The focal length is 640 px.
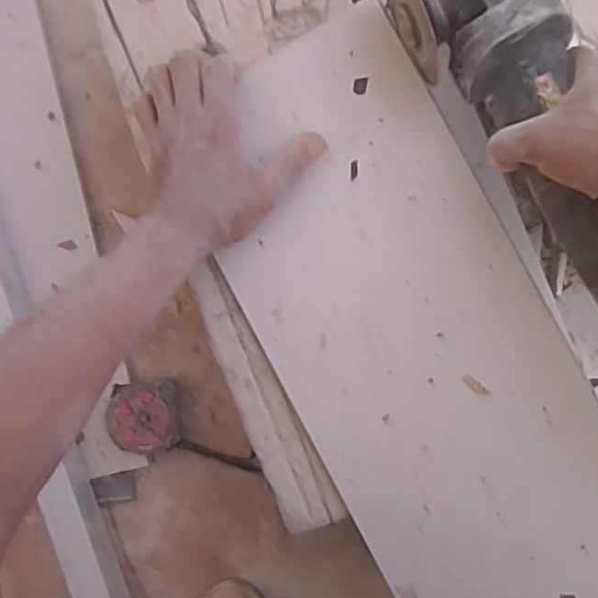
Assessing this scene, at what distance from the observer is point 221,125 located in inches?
18.03

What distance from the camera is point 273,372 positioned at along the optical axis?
1.624ft

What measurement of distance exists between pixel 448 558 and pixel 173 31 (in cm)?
46.1

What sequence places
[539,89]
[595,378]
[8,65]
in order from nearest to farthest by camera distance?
[539,89] < [595,378] < [8,65]

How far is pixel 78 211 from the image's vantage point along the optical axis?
2.049ft

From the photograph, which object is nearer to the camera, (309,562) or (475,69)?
(475,69)

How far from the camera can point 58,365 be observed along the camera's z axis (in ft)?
1.15

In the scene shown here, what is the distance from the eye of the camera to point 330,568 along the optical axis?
57.3 cm

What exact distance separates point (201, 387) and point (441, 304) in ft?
0.83

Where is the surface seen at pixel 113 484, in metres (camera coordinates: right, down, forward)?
(-0.177, 0.179, 0.606)

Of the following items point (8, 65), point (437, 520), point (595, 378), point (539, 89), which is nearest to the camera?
point (539, 89)

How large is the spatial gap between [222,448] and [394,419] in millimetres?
197

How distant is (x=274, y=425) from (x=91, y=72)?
391 mm

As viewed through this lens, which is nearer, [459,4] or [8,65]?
[459,4]

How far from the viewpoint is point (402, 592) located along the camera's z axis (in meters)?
0.46

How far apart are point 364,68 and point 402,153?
0.07 m

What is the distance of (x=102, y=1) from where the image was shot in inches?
21.34

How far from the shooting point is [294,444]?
493 mm

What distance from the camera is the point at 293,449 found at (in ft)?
1.61

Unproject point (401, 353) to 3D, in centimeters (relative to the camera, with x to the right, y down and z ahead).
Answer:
(7.7, 4.2, 47.4)

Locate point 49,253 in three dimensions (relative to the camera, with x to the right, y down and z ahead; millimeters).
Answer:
(-234, -41, 621)

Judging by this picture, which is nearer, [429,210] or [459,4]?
[459,4]

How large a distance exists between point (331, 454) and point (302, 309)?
4.45 inches
